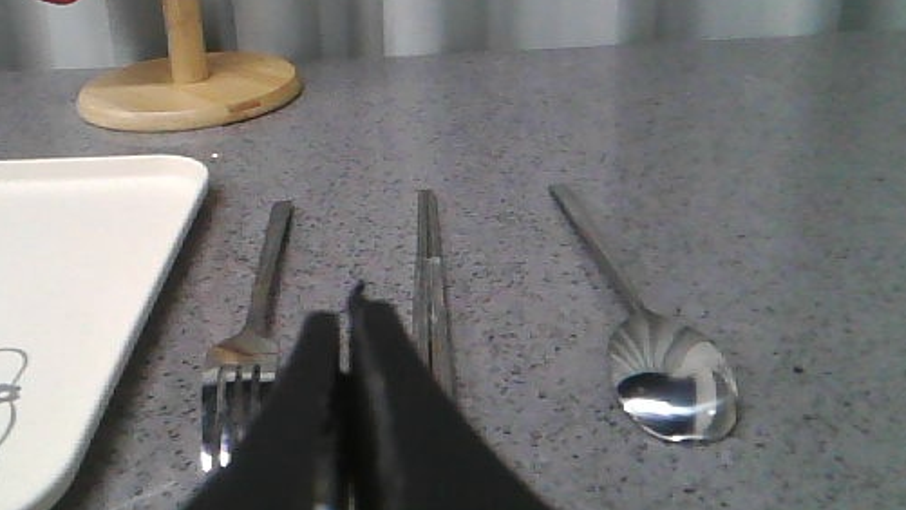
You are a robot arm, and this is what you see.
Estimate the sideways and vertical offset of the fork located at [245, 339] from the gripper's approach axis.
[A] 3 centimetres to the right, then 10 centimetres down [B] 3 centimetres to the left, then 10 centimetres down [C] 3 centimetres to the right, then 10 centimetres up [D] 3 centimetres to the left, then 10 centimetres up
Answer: B
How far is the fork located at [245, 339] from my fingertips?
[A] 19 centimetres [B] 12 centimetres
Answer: A
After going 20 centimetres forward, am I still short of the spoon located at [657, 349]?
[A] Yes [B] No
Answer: B
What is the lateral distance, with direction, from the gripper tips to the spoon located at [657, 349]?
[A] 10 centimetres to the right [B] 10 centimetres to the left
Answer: A
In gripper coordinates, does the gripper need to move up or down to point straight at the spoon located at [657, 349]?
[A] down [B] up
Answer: A
